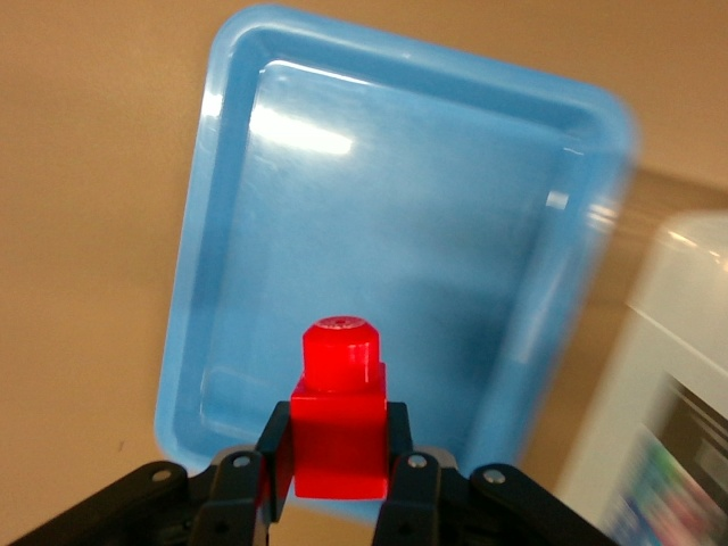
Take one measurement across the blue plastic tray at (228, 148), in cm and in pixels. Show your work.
Real size ≈ 27.2 cm
Edges: (182, 230), (583, 292)
Size in pixels = √((583 - 182)² + (292 - 230)²) = 406 px
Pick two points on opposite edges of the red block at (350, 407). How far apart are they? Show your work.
Real size ≈ 3.0 cm
Edges: (290, 409), (387, 407)
Size in pixels = √((387 - 290)² + (409 - 407)²) = 97 px
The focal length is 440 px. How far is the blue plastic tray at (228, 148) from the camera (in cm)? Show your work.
Depth = focal length × real size / size in pixels = 440 × 27.2 / 406 = 29.5 cm
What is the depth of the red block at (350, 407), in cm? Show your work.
Depth = focal length × real size / size in pixels = 440 × 3.0 / 97 = 13.6 cm
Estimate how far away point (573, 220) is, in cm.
28.5
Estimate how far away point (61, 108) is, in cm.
30.9
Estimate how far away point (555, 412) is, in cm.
33.4
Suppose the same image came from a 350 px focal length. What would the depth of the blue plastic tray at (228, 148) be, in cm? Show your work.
Depth = focal length × real size / size in pixels = 350 × 27.2 / 406 = 23.4 cm
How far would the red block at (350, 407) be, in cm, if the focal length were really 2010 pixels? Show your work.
Depth = focal length × real size / size in pixels = 2010 × 3.0 / 97 = 62.2 cm
